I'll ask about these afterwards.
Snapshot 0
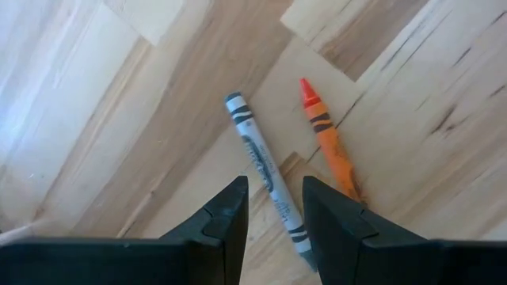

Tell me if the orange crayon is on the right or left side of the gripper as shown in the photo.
right
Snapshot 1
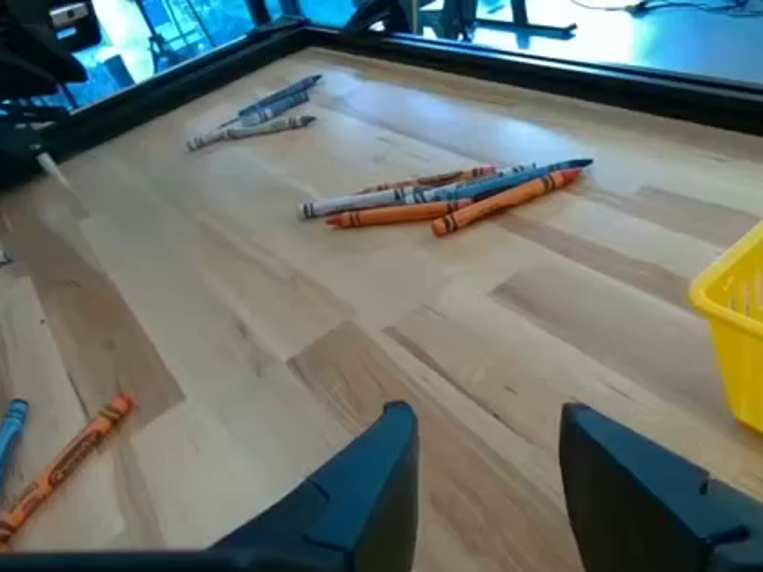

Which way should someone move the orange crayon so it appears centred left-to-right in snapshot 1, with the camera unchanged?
right
